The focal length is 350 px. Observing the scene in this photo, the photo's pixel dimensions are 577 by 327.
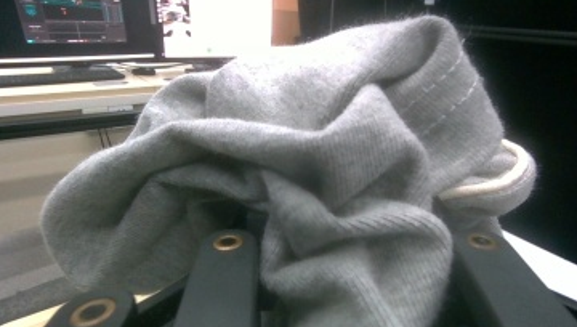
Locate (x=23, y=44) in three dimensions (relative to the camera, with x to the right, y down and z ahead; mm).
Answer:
(-1010, -456, 1359)

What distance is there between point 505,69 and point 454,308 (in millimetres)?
1371

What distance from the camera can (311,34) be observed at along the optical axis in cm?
190.8

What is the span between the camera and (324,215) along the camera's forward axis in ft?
0.220

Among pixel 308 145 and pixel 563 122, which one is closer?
pixel 308 145

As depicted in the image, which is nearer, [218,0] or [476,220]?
[476,220]

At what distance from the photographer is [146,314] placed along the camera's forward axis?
6.8 centimetres

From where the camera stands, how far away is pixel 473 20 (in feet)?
4.147

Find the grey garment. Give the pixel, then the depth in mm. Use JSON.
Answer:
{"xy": [322, 172], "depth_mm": 68}

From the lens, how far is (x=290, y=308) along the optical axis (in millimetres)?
68

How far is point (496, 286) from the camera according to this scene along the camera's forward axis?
60 millimetres

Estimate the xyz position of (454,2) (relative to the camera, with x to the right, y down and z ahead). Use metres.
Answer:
(0.644, -0.625, 1.320)

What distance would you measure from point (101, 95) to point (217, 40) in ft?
2.374

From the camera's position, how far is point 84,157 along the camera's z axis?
1.309 meters

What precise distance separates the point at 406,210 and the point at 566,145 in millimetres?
1277

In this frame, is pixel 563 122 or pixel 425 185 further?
pixel 563 122

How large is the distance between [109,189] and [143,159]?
0.038 feet

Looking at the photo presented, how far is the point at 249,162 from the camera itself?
74mm
